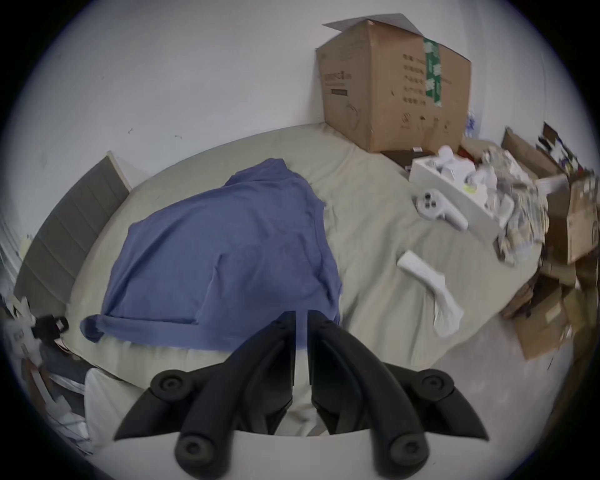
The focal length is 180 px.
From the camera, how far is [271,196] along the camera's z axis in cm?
40.5

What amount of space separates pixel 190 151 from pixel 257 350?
126.6 cm

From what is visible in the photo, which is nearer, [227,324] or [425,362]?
[425,362]

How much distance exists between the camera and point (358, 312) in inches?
8.54

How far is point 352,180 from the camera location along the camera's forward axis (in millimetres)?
435

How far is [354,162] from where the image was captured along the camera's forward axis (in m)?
0.508

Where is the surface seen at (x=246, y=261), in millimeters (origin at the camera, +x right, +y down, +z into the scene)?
(-94, 37, 300)

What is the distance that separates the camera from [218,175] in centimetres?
58.4

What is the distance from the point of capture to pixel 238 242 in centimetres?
33.2

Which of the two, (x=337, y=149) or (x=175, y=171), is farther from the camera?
(x=175, y=171)

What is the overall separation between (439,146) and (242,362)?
2.971 ft

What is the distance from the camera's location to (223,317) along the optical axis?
0.229 meters

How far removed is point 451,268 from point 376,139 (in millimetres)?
502

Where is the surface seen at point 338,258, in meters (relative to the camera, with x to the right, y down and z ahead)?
(0.063, 0.030, 0.284)

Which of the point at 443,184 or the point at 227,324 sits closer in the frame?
the point at 227,324

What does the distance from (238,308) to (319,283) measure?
12.6 centimetres

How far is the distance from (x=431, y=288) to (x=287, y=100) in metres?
1.124

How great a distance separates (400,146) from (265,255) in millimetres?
632

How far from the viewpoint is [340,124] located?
28.87 inches

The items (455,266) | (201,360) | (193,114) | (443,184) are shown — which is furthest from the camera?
(193,114)

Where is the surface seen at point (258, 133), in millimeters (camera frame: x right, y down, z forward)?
(-250, -649, 940)

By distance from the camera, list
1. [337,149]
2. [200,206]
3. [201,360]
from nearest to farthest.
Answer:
1. [201,360]
2. [200,206]
3. [337,149]

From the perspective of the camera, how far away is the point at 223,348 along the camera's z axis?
7.91 inches
